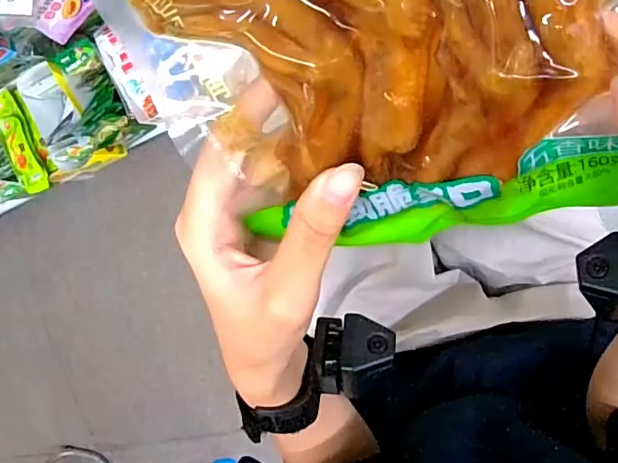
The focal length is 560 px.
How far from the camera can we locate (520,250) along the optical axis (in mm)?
471

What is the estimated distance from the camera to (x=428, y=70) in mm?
163

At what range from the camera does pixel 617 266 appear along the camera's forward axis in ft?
0.770

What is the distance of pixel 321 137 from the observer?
0.189m

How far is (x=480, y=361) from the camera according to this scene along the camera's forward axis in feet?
1.401

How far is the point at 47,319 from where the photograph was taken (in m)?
1.454

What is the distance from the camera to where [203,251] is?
21.1 cm

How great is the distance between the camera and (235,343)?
0.796 feet

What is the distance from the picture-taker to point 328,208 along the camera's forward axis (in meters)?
0.195
